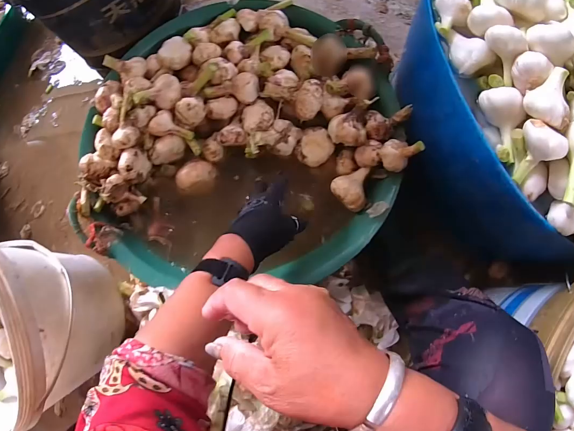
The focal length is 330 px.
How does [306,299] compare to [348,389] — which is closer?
[348,389]

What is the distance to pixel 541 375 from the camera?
0.189m

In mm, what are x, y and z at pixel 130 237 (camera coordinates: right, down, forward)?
(-262, 33, 510)

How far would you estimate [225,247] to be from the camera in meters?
0.355

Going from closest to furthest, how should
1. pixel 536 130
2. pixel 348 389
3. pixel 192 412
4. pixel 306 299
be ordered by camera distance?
pixel 348 389, pixel 306 299, pixel 192 412, pixel 536 130

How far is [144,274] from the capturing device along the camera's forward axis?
1.540 feet

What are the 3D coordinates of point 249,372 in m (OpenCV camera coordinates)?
(-0.021, 0.087, 0.168)

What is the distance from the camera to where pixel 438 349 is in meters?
0.276

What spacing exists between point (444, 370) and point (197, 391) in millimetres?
216

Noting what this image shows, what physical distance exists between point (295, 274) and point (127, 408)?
323 mm

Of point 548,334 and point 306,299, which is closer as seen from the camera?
point 306,299

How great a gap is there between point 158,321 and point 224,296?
119mm

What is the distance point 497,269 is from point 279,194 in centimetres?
46.4

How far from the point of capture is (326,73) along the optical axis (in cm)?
51.4

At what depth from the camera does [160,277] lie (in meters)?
0.478

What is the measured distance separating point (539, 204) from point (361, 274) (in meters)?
0.360

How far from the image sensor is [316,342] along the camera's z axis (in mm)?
157

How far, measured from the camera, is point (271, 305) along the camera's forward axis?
0.174m

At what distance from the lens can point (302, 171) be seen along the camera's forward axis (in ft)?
1.785

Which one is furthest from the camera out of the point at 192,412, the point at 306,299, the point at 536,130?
the point at 536,130

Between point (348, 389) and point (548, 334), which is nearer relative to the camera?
point (348, 389)

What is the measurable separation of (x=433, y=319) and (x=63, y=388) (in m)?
0.510

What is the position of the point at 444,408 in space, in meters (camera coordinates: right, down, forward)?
(0.089, 0.107, 0.148)
